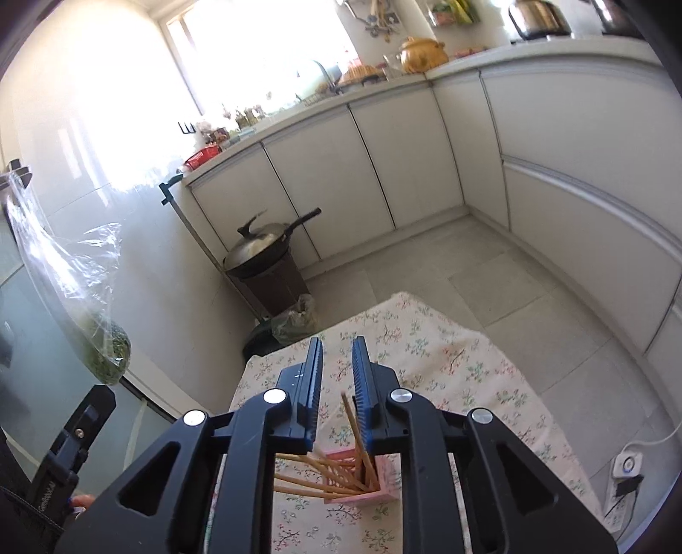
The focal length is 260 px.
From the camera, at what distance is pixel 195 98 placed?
1271mm

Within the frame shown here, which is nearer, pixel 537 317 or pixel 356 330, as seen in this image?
pixel 356 330

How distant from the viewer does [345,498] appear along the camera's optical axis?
0.227 meters

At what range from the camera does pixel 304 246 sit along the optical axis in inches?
49.59

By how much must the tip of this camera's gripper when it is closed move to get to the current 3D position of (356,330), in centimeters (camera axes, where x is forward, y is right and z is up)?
(44.4, 4.4, -7.1)

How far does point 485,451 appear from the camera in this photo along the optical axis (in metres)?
0.051

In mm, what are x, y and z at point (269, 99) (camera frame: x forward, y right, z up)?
(1324, -423, 1152)

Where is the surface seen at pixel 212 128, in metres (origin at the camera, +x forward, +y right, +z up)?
(1.333, -0.794, 0.984)

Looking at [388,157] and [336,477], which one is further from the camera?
[388,157]

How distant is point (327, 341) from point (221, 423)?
1.714 feet

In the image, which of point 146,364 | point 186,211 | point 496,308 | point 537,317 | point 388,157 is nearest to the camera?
point 146,364

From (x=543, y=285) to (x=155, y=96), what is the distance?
1939 millimetres

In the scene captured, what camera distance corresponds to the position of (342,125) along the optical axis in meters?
0.969

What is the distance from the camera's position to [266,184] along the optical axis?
1.073m

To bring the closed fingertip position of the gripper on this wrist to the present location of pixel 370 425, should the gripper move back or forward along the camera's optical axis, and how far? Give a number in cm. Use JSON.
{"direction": "back", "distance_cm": 6.0}

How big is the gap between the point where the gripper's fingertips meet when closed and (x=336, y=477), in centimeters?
24.7

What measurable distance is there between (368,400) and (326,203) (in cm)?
114.9

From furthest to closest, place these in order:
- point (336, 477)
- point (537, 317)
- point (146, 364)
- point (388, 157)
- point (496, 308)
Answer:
point (388, 157) → point (496, 308) → point (537, 317) → point (146, 364) → point (336, 477)

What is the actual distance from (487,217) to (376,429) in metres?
1.260

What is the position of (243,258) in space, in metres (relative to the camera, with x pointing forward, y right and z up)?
(0.925, -0.343, 0.084)

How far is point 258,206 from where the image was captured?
1.120 meters

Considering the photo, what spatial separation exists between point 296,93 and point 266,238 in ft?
3.053

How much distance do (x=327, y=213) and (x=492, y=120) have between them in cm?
81.5

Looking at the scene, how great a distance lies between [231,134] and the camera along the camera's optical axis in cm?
139.0

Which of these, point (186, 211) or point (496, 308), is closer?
point (496, 308)

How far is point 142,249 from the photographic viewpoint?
646 millimetres

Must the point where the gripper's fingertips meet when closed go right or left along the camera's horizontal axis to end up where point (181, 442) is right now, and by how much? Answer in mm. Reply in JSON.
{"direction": "left", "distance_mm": 44}
